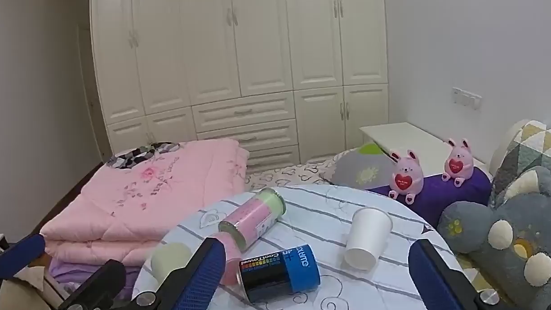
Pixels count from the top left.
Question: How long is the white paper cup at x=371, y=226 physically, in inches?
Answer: 4.0

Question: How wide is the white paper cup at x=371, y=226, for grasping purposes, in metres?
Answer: 0.061

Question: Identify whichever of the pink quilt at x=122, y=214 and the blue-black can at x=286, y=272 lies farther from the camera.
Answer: pink quilt

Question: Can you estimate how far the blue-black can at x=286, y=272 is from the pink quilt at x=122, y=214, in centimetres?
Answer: 87.5

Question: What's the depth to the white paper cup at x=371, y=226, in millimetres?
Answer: 427

